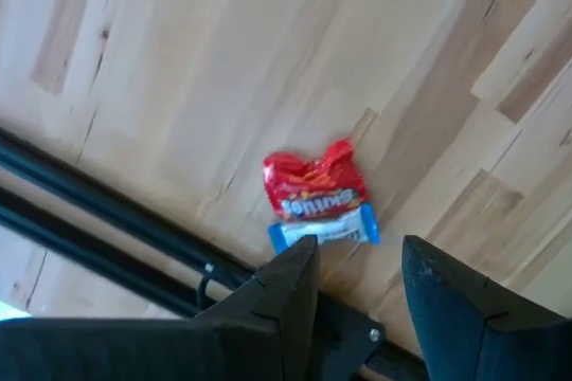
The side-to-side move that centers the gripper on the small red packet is 2.6 centimetres to the left.
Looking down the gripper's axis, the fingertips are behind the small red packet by 14.8 centimetres.
